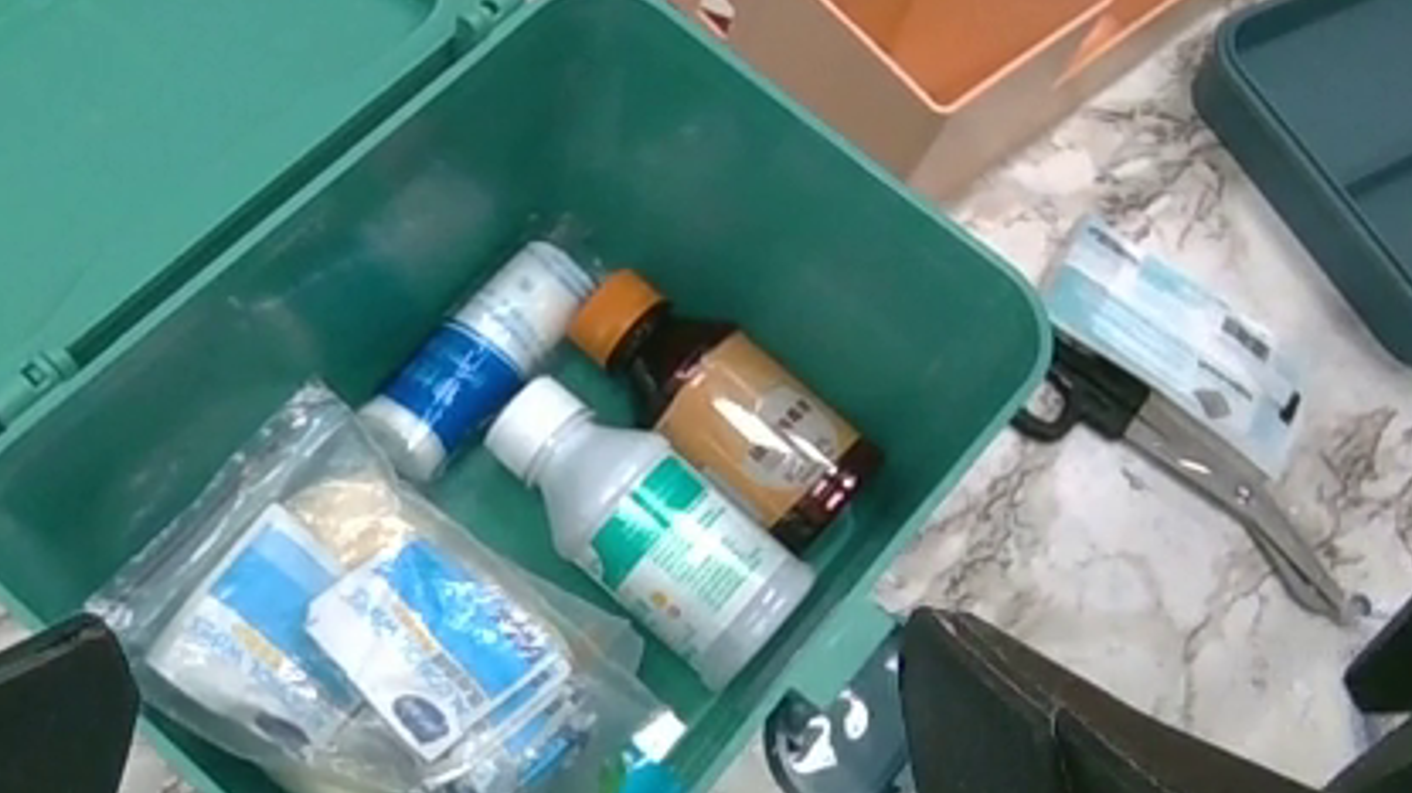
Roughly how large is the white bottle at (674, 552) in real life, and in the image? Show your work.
True span ~ 9.8 cm
Edges: (512, 406), (770, 638)
Apparent span = sqrt((770 - 512)**2 + (638 - 406)**2) = 347 px
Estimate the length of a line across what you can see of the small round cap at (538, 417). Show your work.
True span ~ 2.9 cm
Edges: (498, 460), (566, 389)
Apparent span = sqrt((566 - 498)**2 + (460 - 389)**2) = 98 px
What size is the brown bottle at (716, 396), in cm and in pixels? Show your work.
True span ~ 9.8 cm
Edges: (597, 292), (843, 507)
Apparent span = sqrt((843 - 597)**2 + (507 - 292)**2) = 327 px
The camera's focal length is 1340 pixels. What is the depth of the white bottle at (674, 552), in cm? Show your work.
Distance = focal length * true span / apparent span = 1340 * 9.8 / 347 = 37.8 cm
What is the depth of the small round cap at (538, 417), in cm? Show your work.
Distance = focal length * true span / apparent span = 1340 * 2.9 / 98 = 39.7 cm
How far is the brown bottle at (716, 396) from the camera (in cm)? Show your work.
Distance = focal length * true span / apparent span = 1340 * 9.8 / 327 = 40.2 cm
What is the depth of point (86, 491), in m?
0.31
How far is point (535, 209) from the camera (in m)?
0.42
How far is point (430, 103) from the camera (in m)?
0.32
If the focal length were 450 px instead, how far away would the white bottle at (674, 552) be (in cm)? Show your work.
Distance = focal length * true span / apparent span = 450 * 9.8 / 347 = 12.7 cm
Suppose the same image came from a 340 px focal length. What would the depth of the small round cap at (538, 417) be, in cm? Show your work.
Distance = focal length * true span / apparent span = 340 * 2.9 / 98 = 10.1 cm
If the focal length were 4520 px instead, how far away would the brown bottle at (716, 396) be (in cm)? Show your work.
Distance = focal length * true span / apparent span = 4520 * 9.8 / 327 = 135.5 cm
